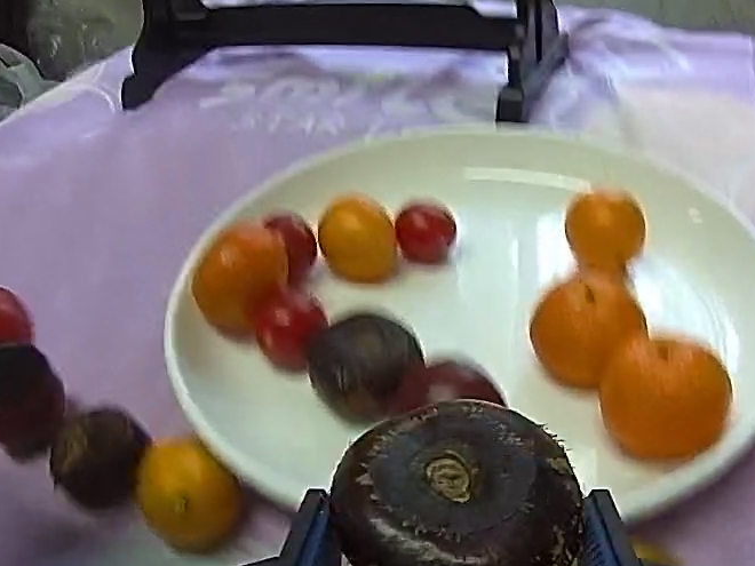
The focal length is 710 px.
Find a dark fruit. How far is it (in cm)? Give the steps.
Pixel: (453, 503)
Endpoints: (345, 554), (573, 474)
Apparent size = √((573 - 345)² + (554 - 474)²) = 242 px
Physical size ≈ 4.0 cm
Depth = focal length × physical size / apparent size = 710 × 4.0 / 242 = 11.7 cm
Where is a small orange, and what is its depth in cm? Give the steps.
Pixel: (586, 318)
Endpoints: (544, 368), (621, 282)
Apparent size = √((621 - 544)² + (368 - 282)²) = 115 px
Physical size ≈ 4.3 cm
Depth = focal length × physical size / apparent size = 710 × 4.3 / 115 = 26.5 cm
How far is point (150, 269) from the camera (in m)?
0.355
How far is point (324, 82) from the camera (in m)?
0.518
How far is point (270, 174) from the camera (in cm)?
41.5
